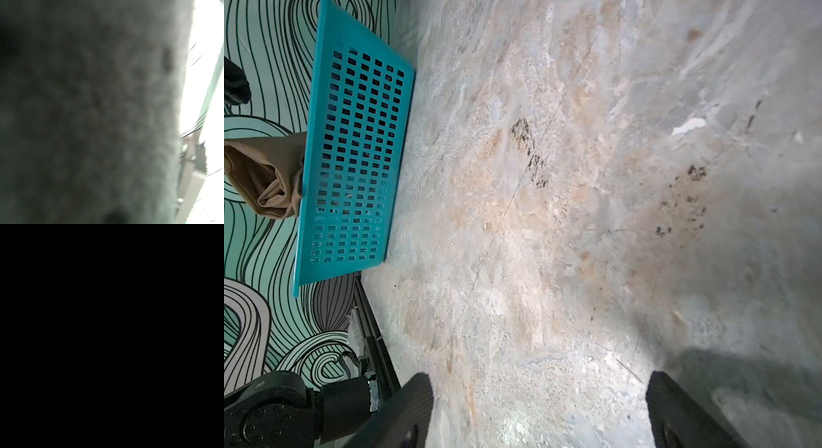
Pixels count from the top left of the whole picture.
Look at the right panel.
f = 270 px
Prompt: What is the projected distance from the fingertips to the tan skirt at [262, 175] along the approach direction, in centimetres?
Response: 25.1 centimetres.

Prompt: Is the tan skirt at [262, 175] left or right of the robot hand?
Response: Left.

